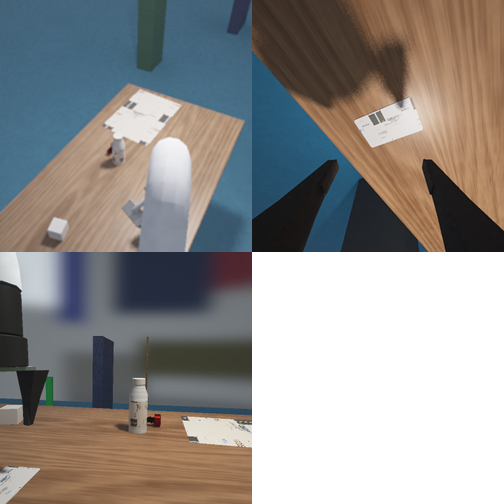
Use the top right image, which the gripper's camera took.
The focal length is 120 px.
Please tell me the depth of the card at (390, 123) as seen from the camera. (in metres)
0.170m, roughly.

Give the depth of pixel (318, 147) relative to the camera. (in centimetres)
Maybe 143.4cm.

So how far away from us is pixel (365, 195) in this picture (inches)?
It's about 54.4in away.

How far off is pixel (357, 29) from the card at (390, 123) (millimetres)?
110mm

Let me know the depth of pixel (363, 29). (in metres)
0.121m or so.

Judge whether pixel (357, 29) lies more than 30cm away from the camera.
No.

